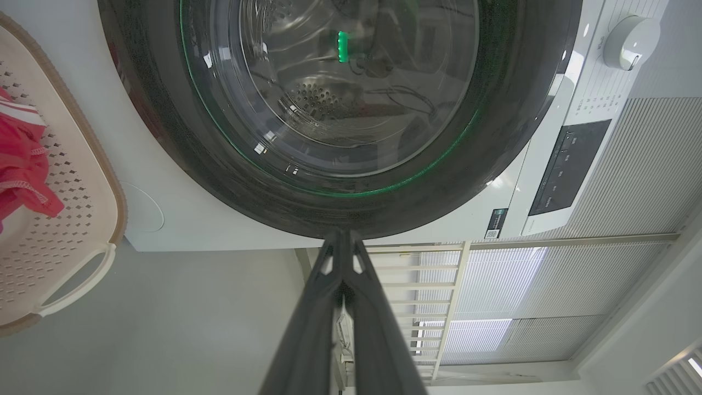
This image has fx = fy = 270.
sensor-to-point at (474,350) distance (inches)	92
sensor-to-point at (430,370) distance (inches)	97
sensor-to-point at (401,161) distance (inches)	15
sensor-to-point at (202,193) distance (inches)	16
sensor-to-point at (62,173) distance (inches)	14
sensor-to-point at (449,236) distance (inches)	17
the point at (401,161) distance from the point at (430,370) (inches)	106
